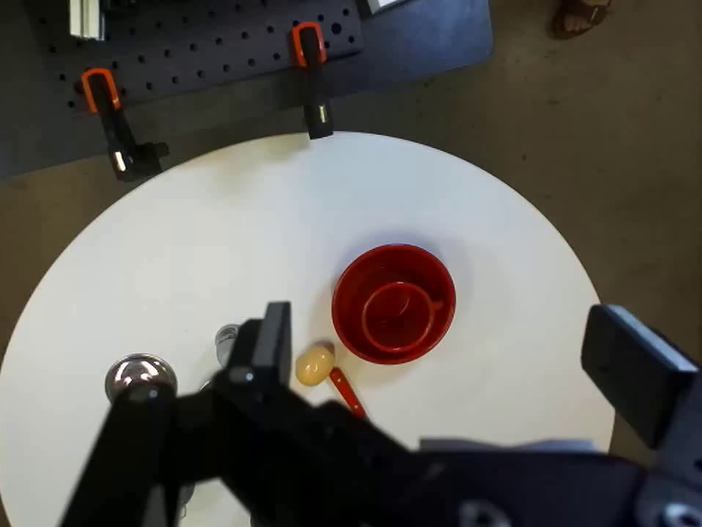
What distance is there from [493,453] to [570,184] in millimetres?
1569

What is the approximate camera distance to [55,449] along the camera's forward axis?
723mm

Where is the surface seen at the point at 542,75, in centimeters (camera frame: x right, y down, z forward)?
(50.8, -50.2, 144.6)

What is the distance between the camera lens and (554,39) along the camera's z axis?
4.692ft

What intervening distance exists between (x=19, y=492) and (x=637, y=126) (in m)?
1.64

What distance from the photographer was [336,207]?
0.69 meters

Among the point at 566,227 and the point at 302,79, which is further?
the point at 566,227

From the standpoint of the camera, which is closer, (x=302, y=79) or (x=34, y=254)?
(x=302, y=79)

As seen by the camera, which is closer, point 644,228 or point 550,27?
point 550,27

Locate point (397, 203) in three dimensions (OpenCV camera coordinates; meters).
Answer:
(0.060, -0.078, 0.704)

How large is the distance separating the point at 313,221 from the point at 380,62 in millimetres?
218

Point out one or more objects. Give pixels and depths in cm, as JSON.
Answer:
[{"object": "red bowl", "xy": [353, 293], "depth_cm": 66.3}, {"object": "egg", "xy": [314, 365], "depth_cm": 69.2}]

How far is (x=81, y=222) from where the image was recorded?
4.488 ft

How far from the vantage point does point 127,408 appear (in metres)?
0.10

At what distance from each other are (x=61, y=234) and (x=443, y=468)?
58.94 inches

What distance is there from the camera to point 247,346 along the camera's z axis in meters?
0.13

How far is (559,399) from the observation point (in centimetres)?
81.8

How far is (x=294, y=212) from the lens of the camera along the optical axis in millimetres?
688
